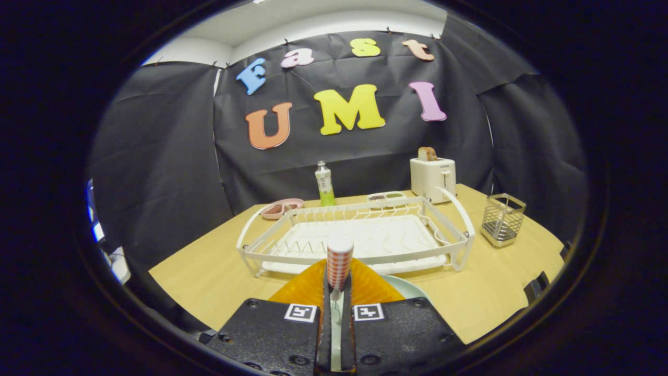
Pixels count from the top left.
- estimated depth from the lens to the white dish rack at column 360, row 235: 40 cm
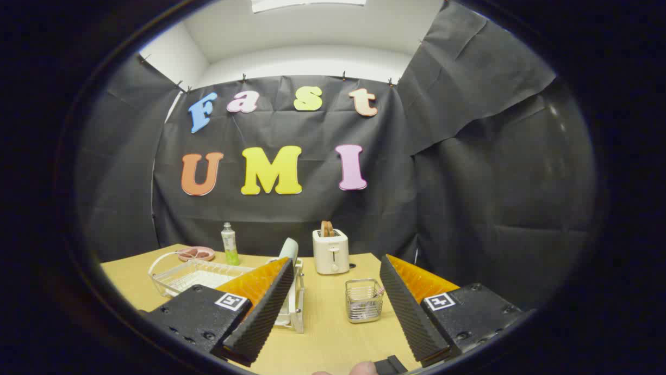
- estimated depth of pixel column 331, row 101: 110 cm
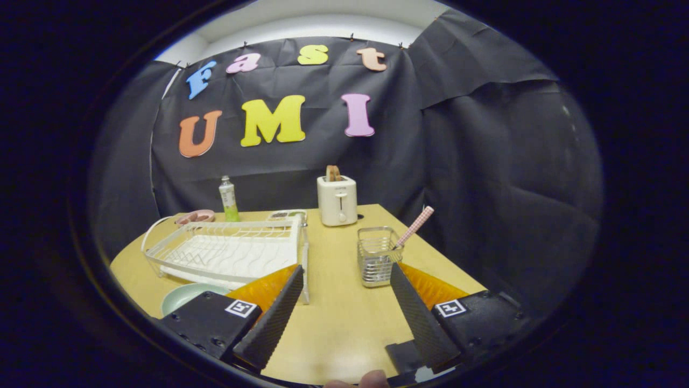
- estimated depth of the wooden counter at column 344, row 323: 19 cm
